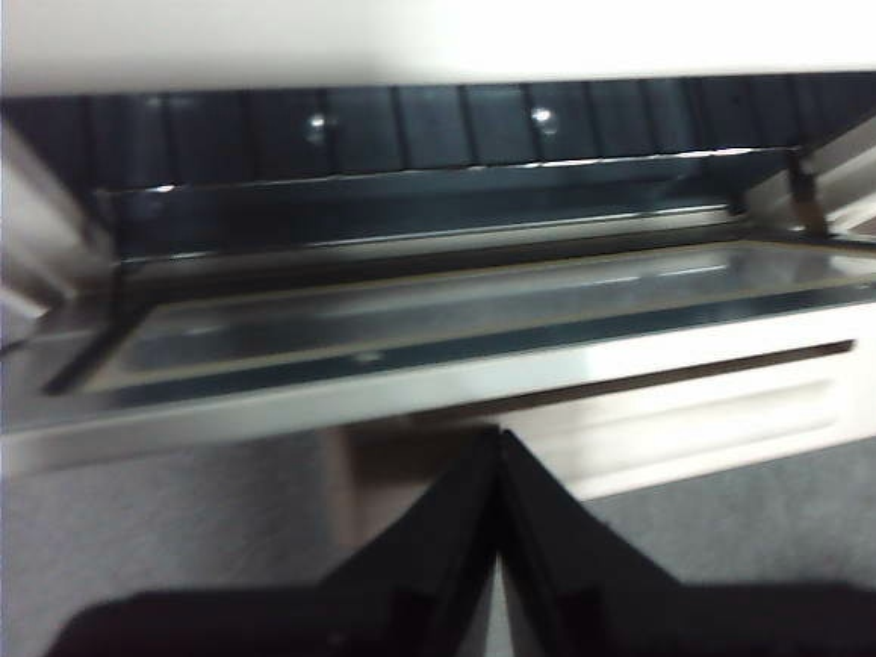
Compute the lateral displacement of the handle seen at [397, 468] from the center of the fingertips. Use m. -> 0.025 meters left
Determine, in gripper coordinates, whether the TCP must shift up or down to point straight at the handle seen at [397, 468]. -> down
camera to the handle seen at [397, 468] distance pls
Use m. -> 0.169 meters
